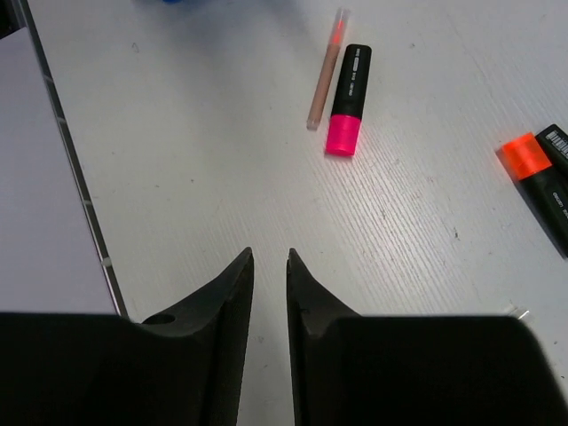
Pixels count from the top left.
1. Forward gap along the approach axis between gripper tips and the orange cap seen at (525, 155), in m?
Estimated 0.136 metres.
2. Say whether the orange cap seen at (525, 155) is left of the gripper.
No
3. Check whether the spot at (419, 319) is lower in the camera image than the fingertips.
Yes.
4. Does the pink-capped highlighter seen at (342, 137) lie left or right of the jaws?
Right for the pink-capped highlighter seen at (342, 137).
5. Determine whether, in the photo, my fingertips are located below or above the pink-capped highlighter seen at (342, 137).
The fingertips appear below the pink-capped highlighter seen at (342, 137) in the photo.
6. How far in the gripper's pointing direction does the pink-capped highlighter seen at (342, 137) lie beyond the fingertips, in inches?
I'd say 6.4 inches.
